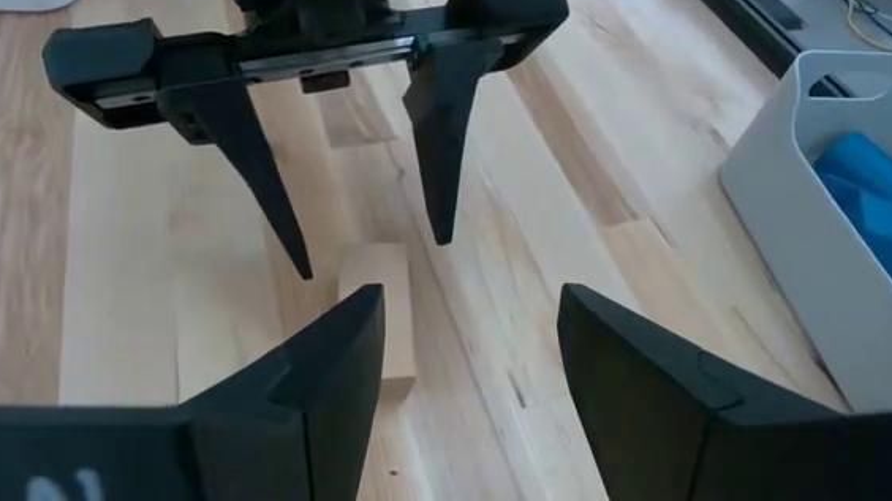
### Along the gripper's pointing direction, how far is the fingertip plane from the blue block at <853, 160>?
21 centimetres along the approach axis.

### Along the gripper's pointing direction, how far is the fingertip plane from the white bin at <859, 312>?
11 centimetres along the approach axis.

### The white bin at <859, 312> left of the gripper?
no

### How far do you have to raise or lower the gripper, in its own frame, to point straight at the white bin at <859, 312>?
Move the gripper 7 centimetres down.

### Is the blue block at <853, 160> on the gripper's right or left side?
Right, I think.

